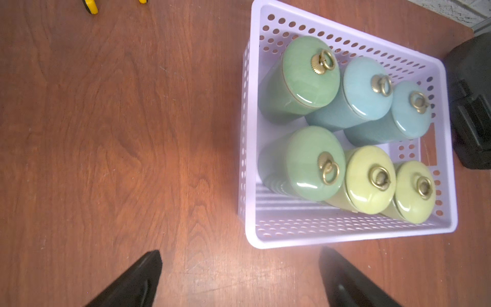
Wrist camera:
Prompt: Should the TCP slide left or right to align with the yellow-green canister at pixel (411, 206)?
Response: right

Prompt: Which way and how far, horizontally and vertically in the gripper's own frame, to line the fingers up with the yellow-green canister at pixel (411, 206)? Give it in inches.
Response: right: 8.7 in and down: 2.6 in

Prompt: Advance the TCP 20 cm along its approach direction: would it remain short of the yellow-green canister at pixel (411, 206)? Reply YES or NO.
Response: NO

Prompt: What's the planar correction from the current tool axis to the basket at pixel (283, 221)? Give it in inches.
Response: right: 2.3 in and down: 3.8 in

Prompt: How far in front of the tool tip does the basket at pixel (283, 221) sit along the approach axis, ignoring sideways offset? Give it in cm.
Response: 11.6 cm

